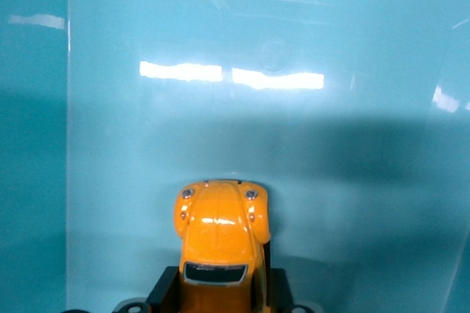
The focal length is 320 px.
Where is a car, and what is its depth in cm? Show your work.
Position in the image: (221, 224)
Edge pixels: (179, 276), (268, 270)
Size in the image = √((268 − 179)² + (276 − 270)²) = 89 px
Actual size ≈ 4.1 cm
Depth = focal length × actual size ÷ size in the image = 320 × 4.1 ÷ 89 = 14.7 cm
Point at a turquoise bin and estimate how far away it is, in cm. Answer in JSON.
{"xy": [348, 95], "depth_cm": 16.2}
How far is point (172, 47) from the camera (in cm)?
17.1
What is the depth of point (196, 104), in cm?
17.5
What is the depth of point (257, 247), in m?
0.144
